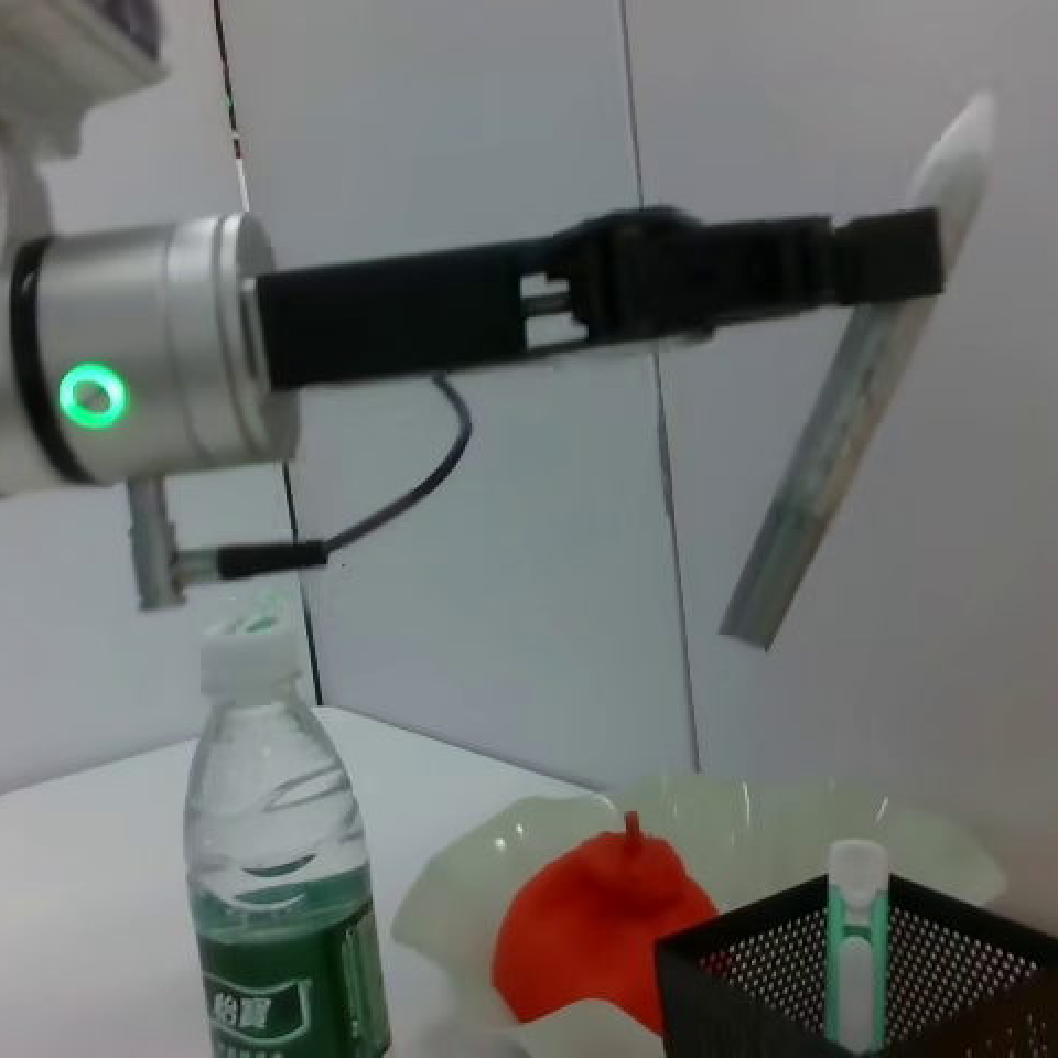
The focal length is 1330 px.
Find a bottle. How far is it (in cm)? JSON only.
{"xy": [278, 880], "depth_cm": 42.6}
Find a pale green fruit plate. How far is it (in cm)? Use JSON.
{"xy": [779, 810], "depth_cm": 58.2}
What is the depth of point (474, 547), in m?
0.81
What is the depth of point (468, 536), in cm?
81.8
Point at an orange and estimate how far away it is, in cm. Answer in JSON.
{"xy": [596, 926], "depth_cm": 47.8}
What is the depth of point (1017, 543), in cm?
51.9
